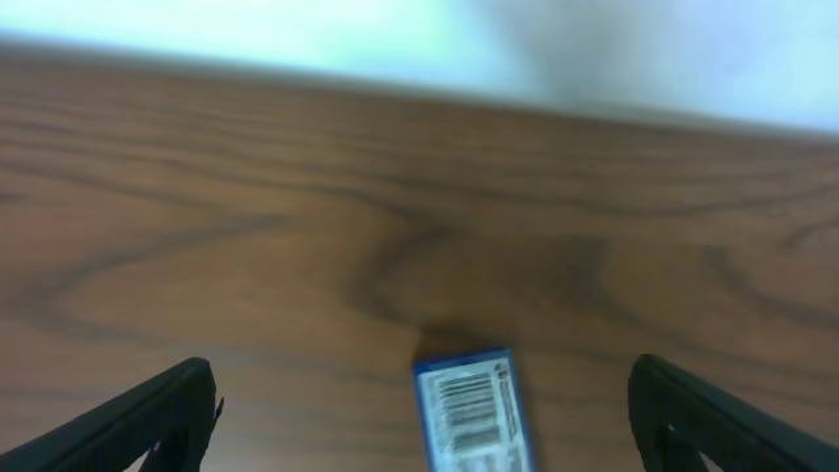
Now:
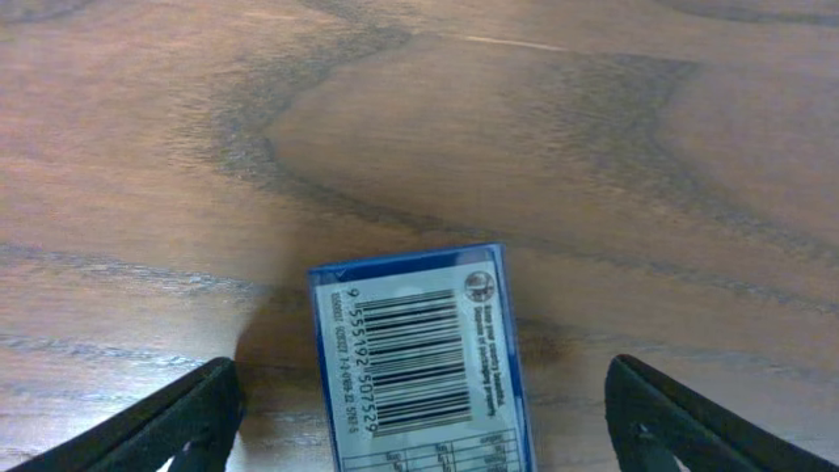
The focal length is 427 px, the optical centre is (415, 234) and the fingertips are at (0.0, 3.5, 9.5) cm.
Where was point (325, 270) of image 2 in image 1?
[423, 365]
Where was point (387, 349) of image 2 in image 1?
[457, 405]
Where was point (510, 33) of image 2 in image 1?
[505, 227]
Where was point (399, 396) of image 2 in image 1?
[464, 431]
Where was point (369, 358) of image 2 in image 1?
[448, 410]
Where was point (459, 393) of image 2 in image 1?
[494, 428]
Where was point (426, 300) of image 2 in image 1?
[476, 379]
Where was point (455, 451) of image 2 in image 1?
[495, 460]
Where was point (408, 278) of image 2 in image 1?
[466, 368]
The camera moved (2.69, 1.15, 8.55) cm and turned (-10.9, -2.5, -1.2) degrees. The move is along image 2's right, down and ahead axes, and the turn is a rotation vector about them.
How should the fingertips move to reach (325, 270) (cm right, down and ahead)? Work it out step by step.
In image 1: (423, 365)
Lens distortion: small
With the camera's turn undone = (423, 365) rotated by (10.9, 2.5, 1.2) degrees = (439, 281)
Parallax in x = 439 - 325 = 114 px
Pixels from centre = 439 - 415 = 24 px
Depth = (focal length · move right - pixels from centre · move ahead) / parallax = (427 · 2.69 - 24 · 8.55) / 114 = (1148.63 - 205.2) / 114 = 943.43 / 114 = 8.3 cm
Right of the camera = (x - centre x) · depth / focal length = (325 - 415) · 8.3 / 427 = -1.7 cm
Down from the camera = (y - centre y) · depth / focal length = (270 - 234) · 8.3 / 427 = 0.7 cm
From the fingertips = (right, down, depth) - fingertips = (-1.7, 0.7, 8.3) - (0.0, 3.5, 9.5) = (-1.7, -2.8, -1.2) cm
Between the fingers? no
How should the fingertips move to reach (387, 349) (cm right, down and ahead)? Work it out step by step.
In image 1: (457, 405)
Lens distortion: small
With the camera's turn undone = (457, 405) rotated by (10.9, 2.5, 1.2) degrees = (471, 318)
Parallax in x = 471 - 387 = 84 px
Pixels from centre = 471 - 415 = 56 px
Depth = (focal length · move right - pixels from centre · move ahead) / parallax = (427 · 2.69 - 56 · 8.55) / 84 = (1148.63 - 478.8) / 84 = 669.83 / 84 = 8.0 cm
Right of the camera = (x - centre x) · depth / focal length = (387 - 415) · 8.0 / 427 = -0.5 cm
Down from the camera = (y - centre y) · depth / focal length = (349 - 234) · 8.0 / 427 = 2.2 cm
From the fingertips = (right, down, depth) - fingertips = (-0.5, 2.2, 8.0) - (0.0, 3.5, 9.5) = (-0.5, -1.3, -1.5) cm
Between the fingers? no
